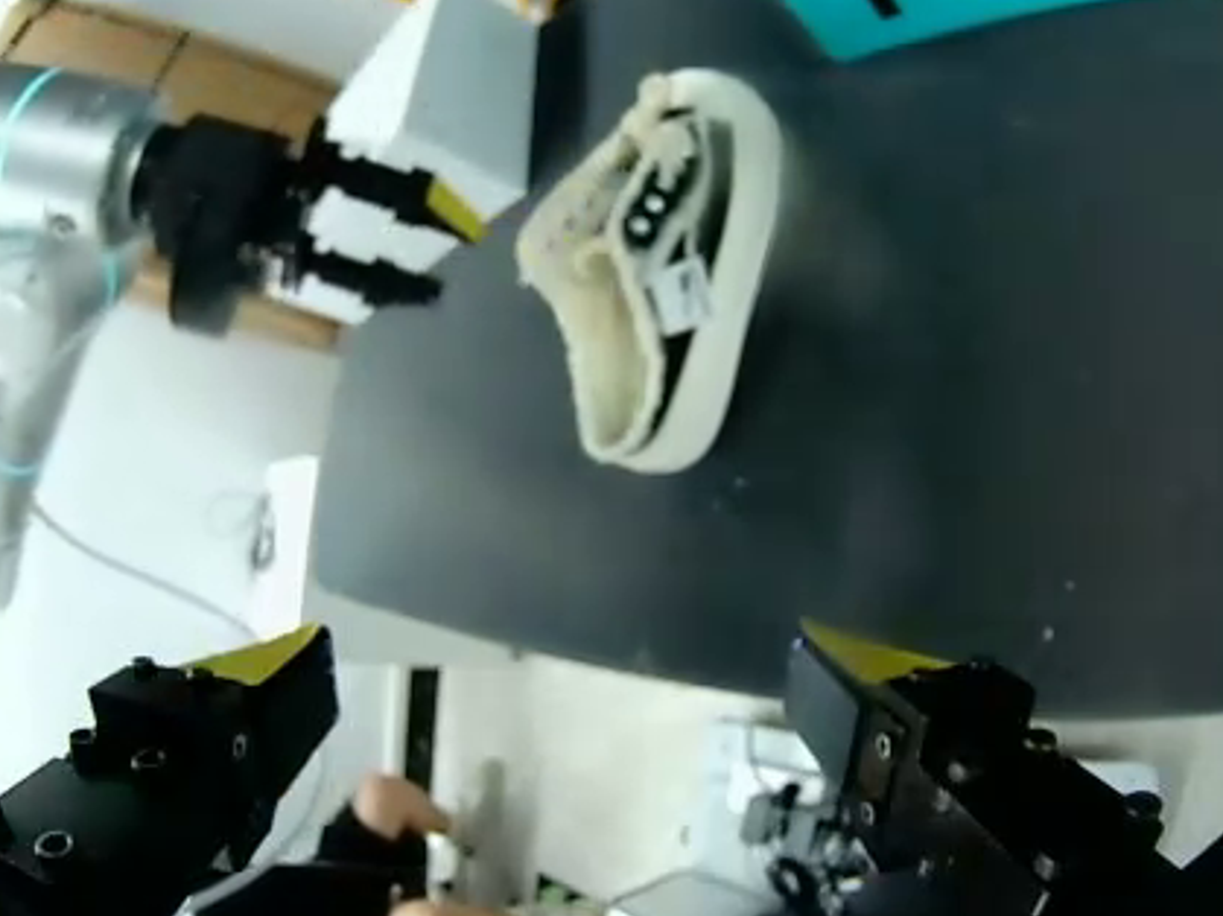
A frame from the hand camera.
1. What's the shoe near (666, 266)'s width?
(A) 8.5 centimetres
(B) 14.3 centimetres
B
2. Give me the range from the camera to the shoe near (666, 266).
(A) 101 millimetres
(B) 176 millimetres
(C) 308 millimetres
C
